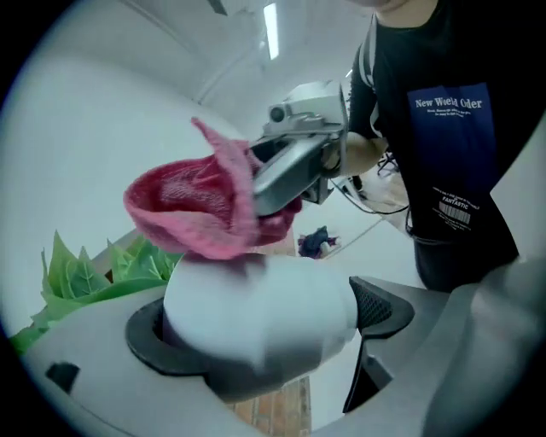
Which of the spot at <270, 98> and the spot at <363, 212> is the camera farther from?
The spot at <270, 98>.
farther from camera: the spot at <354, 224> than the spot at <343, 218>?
Nope.
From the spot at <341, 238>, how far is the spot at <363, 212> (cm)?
22.6 cm.
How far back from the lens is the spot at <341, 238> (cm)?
74.7 cm.
